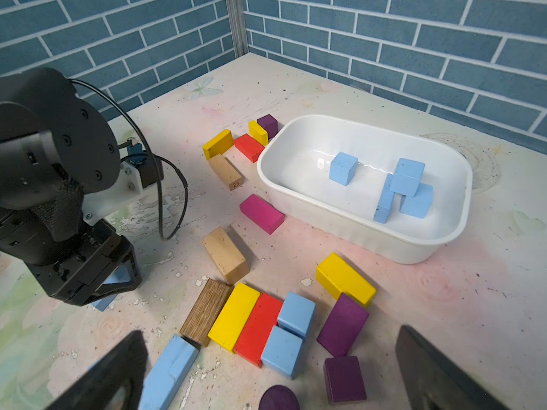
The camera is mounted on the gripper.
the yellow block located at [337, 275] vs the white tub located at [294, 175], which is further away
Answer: white tub
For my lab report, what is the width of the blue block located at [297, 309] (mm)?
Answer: 29
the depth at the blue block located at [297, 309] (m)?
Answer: 0.252
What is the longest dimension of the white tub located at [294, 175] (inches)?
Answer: 9.8
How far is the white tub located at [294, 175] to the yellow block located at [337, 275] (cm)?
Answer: 18.2
